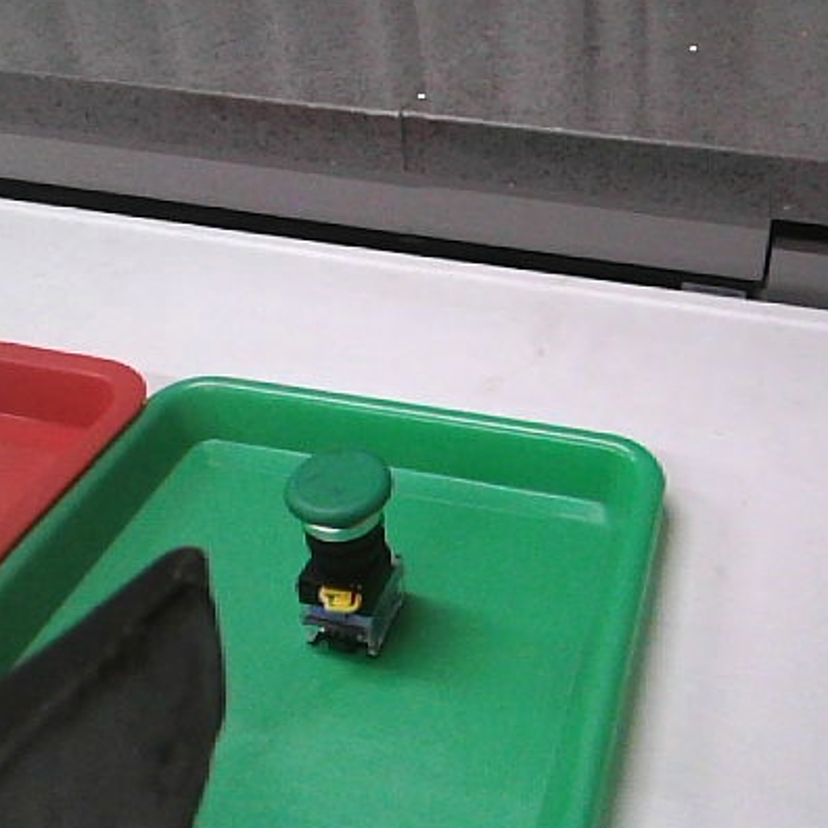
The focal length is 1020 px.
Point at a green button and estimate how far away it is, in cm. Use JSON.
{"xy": [335, 488], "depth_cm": 37.3}
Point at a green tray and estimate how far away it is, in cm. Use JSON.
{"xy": [465, 743], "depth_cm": 37.3}
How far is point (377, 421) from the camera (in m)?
0.488
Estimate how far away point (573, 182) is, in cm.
59.9
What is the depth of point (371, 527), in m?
0.376
